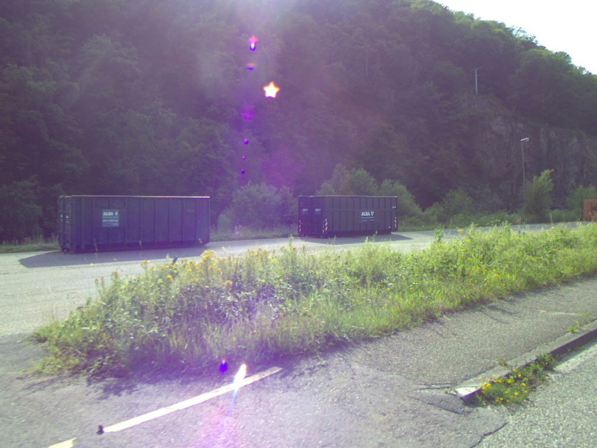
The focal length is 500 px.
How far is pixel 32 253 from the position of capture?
833 inches

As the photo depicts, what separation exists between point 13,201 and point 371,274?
2445 inches

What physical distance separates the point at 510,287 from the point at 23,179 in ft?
244

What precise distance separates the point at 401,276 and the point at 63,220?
61.6ft

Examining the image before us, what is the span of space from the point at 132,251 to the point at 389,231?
19997 millimetres

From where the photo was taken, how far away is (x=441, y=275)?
8207 millimetres

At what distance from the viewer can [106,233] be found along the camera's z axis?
22.0 metres

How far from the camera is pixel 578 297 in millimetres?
7878

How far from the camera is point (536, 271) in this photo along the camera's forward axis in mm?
8693

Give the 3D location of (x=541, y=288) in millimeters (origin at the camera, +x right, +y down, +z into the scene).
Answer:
(3808, 970, 8524)

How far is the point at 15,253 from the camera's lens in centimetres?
2081

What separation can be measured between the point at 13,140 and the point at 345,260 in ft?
224

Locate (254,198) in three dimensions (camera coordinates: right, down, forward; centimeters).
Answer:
(-399, -227, 4469)

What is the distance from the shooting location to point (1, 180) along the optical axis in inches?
2607

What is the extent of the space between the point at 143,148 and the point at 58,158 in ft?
42.5

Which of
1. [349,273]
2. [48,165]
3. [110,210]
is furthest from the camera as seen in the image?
[48,165]

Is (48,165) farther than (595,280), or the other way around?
(48,165)

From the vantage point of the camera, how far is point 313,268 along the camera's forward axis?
722cm

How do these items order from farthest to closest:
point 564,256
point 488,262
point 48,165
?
point 48,165 → point 564,256 → point 488,262

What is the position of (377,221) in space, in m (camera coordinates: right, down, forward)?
(5.18, -0.20, 34.40)

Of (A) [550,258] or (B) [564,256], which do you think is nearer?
(A) [550,258]

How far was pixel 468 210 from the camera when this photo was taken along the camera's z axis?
195 ft

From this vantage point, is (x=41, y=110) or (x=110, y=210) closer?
(x=110, y=210)
